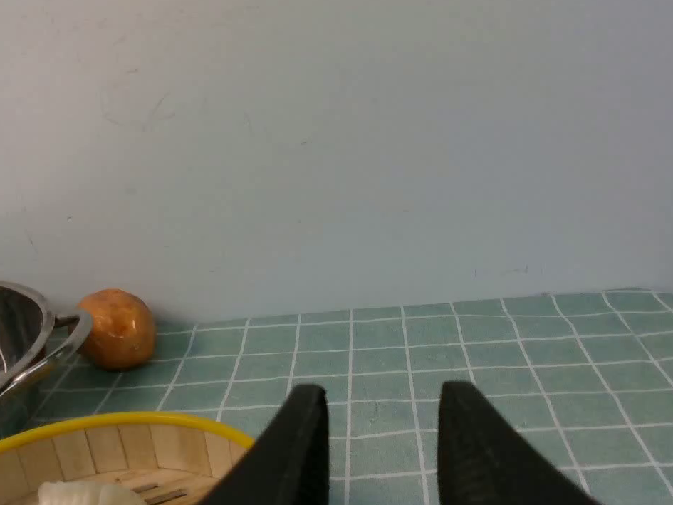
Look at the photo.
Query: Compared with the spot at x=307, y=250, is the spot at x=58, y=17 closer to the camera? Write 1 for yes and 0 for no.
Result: 1
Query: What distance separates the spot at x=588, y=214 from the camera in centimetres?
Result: 57.9 cm
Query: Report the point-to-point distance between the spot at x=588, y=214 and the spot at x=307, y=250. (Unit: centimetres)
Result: 25.7 cm
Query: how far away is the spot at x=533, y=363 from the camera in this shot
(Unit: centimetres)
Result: 50.4 cm
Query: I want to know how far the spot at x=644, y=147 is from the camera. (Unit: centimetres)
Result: 55.3 cm
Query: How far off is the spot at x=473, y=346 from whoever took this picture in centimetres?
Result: 53.4 cm
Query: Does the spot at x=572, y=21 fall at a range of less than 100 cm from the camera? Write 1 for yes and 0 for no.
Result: 1
